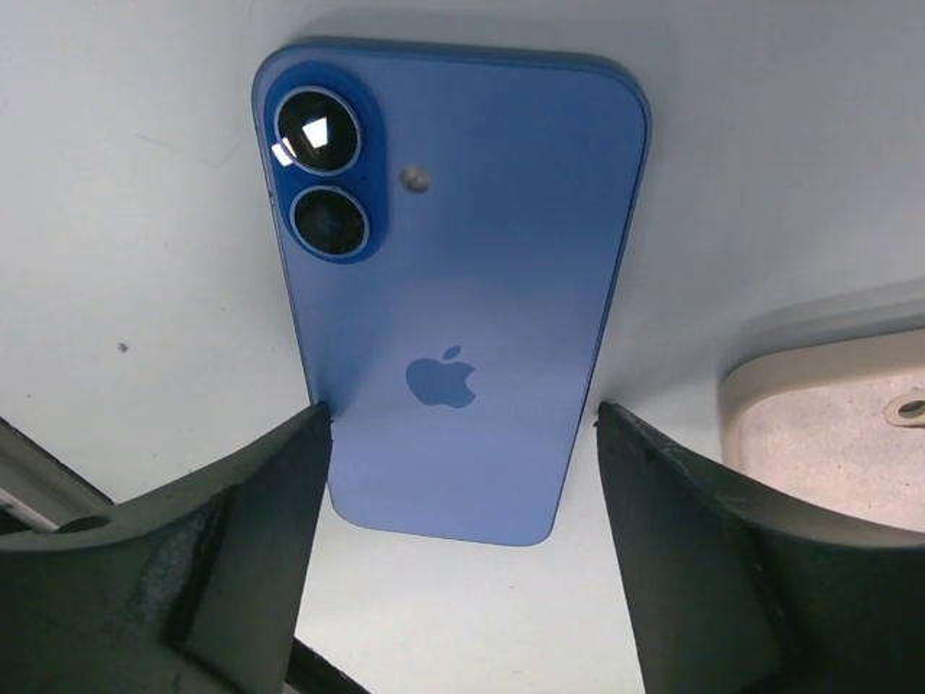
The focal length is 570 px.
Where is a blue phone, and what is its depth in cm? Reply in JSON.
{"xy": [454, 187], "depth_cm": 10.6}
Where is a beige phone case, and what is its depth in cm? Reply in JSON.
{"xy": [824, 422], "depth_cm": 13.9}
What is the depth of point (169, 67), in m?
0.102
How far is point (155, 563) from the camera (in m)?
0.067
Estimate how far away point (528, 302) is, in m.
0.122
